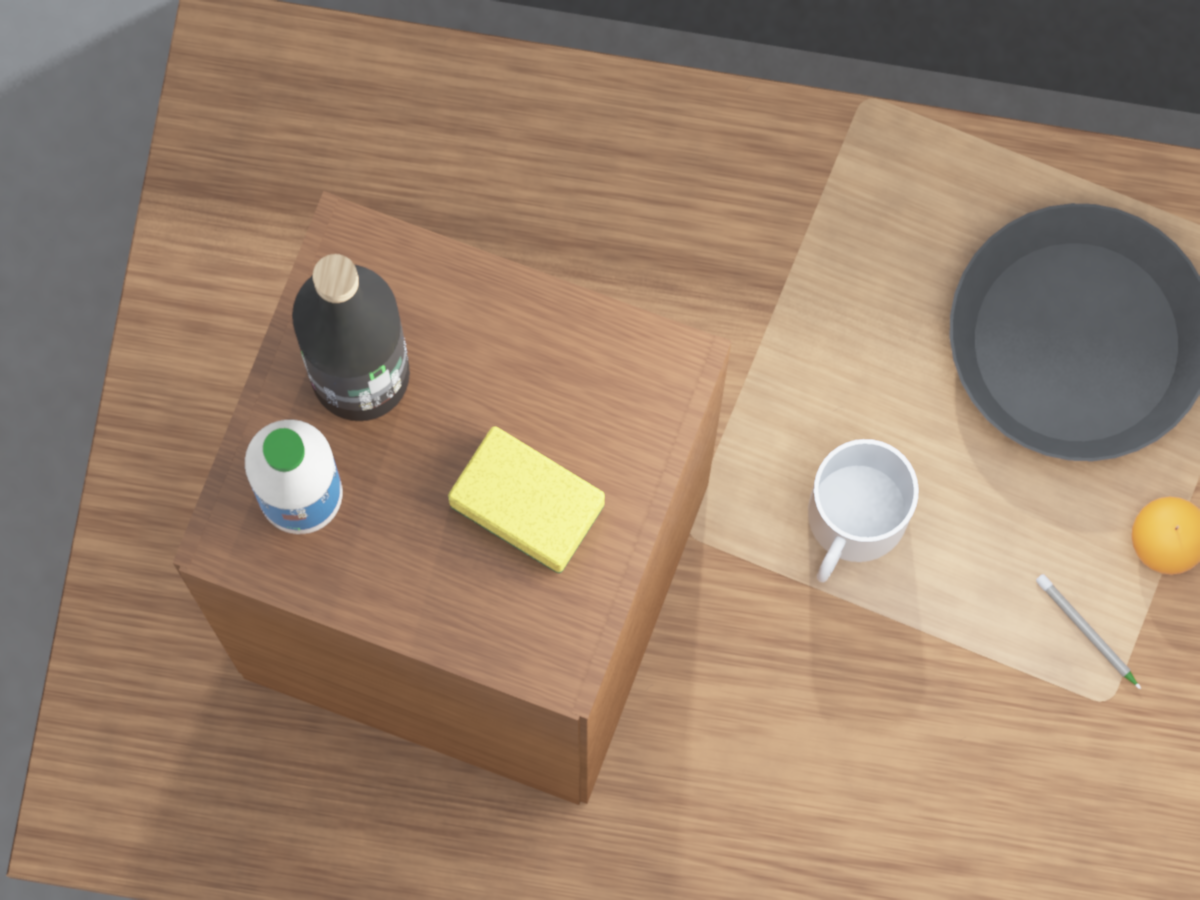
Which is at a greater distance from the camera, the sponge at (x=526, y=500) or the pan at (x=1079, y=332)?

The pan sits farther back.

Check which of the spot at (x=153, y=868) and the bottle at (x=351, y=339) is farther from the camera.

The spot at (x=153, y=868), by depth.

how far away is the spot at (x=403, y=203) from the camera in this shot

I'd estimate 3.56 metres.

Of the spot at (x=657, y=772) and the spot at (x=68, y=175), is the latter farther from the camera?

yep

